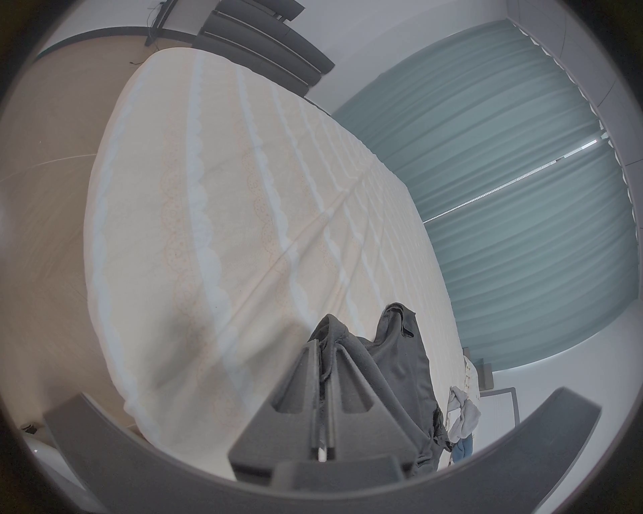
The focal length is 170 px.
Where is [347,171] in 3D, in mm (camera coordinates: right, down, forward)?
(57, -182, 348)

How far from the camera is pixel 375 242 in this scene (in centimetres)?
32.2

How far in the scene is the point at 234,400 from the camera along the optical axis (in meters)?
0.085

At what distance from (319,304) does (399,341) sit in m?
0.179

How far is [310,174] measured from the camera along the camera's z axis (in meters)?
0.238

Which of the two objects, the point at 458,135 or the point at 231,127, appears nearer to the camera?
the point at 231,127

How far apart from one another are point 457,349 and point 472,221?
3.311 feet

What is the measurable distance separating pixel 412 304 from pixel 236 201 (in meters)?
0.411

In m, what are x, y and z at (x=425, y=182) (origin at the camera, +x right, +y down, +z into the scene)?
(0.937, -0.658, 1.328)

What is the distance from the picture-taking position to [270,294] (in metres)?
0.134

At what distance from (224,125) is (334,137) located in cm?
31.5

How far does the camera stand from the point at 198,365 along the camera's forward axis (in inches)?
3.15

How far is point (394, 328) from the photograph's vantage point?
0.233 metres

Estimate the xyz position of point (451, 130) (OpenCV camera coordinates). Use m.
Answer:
(1.138, -1.098, 1.069)

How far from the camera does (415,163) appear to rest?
4.414ft

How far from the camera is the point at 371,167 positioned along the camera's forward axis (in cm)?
53.8

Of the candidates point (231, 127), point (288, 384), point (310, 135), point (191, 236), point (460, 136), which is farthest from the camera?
point (460, 136)

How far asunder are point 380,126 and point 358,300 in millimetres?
1938

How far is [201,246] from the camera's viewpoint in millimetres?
106

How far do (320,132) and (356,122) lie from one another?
1809 millimetres

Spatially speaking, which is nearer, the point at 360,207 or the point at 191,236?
the point at 191,236

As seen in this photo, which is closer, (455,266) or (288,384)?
(288,384)

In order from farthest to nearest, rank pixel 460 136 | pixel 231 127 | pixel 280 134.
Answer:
1. pixel 460 136
2. pixel 280 134
3. pixel 231 127
